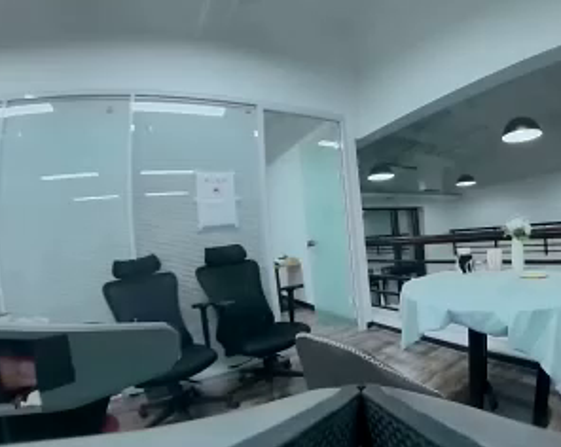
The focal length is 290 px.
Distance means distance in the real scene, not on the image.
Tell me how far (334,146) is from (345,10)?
5.286ft

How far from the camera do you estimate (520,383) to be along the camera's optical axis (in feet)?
3.85

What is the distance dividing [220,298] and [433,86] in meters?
2.45

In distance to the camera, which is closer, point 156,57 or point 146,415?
point 146,415

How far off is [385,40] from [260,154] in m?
1.79

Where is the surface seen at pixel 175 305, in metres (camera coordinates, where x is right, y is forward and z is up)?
(-0.772, 2.053, -0.575)

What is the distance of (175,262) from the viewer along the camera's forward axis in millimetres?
2289

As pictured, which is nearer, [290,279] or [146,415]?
[146,415]

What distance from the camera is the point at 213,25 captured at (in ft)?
8.60

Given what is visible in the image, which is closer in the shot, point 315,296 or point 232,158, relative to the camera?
point 232,158

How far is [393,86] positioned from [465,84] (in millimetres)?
868

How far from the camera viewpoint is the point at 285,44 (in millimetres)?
2890

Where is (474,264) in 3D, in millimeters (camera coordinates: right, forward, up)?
(1096, 1363, -229)

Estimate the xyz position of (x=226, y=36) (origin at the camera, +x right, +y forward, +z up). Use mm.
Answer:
(-611, 2665, 1826)

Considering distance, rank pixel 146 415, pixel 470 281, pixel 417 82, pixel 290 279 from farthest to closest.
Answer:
pixel 290 279 > pixel 417 82 > pixel 146 415 > pixel 470 281

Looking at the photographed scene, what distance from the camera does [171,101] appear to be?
2435mm

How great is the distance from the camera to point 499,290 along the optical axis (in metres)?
0.94

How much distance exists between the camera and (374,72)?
2823 mm

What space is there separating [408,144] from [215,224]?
16.805 feet

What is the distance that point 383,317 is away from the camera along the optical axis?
113.44 inches

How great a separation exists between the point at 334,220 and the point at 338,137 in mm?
951

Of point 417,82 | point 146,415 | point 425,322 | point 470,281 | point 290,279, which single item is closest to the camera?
point 425,322

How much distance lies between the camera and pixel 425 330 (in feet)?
3.13
